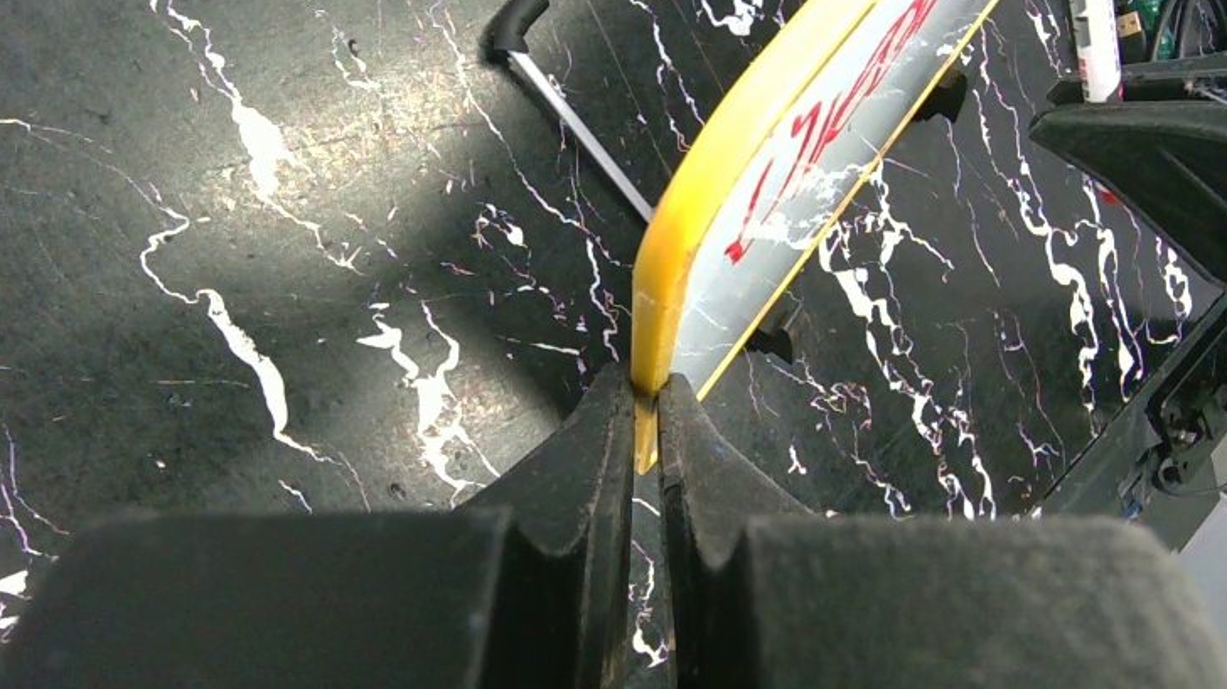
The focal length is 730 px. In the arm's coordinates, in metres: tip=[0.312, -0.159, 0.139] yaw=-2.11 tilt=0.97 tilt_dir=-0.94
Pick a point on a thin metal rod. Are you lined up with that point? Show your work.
Thin metal rod: pixel (523, 59)
Spot straight below the gripper: (474, 337)
Offset right in the image ≈ 0.016 m
Offset up in the image ≈ 0.098 m
Image right, in the arm's axes = (cos(yaw), sin(yaw)) = (cos(-2.11), sin(-2.11)) = (-0.513, -0.858)
Image up, in the arm's axes = (-sin(yaw), cos(yaw)) = (0.858, -0.513)
Move = offset right × image right + offset up × image up = 0.016 × (-0.513, -0.858) + 0.098 × (0.858, -0.513) = (0.076, -0.064) m
New position = tip + move = (0.312, -0.159) + (0.076, -0.064) = (0.388, -0.223) m
Distance to move = √(0.076² + (-0.064)²) = 0.099 m
Lined up (within 0.02 m)? 0.099 ≥ 0.02, so no
